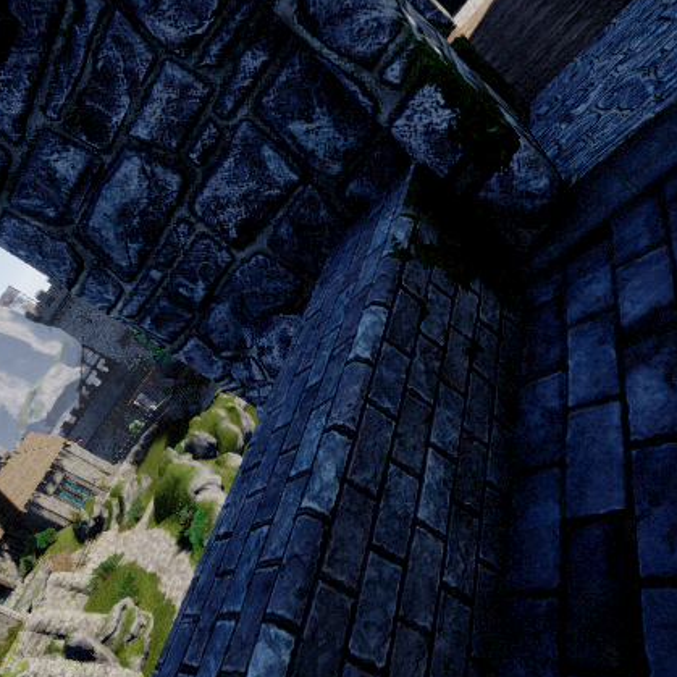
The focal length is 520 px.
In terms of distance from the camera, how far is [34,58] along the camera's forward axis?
3.42m

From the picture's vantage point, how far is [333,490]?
6.57ft

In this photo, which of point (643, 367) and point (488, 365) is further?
point (488, 365)

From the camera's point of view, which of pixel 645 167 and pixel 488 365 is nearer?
pixel 488 365

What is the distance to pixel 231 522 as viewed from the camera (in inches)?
97.0

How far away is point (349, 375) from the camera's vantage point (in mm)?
2365

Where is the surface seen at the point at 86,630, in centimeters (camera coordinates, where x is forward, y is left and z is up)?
(2261, 1169, -1349)

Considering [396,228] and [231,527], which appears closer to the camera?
[231,527]

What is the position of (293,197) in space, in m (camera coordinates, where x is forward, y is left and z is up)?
(3.90, 0.36, 1.06)

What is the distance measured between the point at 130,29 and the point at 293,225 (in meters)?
1.68

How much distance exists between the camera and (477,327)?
307 cm

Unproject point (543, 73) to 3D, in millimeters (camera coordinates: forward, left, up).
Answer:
(5326, -1975, 2593)

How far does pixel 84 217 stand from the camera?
13.5 ft

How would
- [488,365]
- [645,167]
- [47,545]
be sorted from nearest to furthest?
1. [488,365]
2. [645,167]
3. [47,545]

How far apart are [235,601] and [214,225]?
2923 millimetres

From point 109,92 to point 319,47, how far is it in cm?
155

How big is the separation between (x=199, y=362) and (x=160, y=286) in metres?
0.91

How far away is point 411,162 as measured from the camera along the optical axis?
11.9 feet

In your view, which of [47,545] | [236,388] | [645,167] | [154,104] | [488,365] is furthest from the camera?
[47,545]

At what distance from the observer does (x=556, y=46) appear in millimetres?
5479

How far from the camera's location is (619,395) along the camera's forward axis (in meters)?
2.51

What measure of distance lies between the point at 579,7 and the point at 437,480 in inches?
218

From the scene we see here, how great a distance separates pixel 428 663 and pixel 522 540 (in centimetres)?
73
